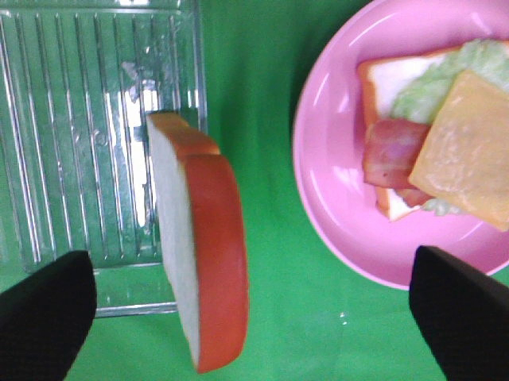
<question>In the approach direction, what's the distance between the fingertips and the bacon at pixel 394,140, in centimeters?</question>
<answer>13.8</answer>
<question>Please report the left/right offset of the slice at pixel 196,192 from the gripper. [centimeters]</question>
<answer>left by 2.0</answer>
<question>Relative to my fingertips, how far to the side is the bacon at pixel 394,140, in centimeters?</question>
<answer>right by 9.2</answer>
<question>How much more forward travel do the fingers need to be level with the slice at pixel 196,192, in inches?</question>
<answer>1.1</answer>
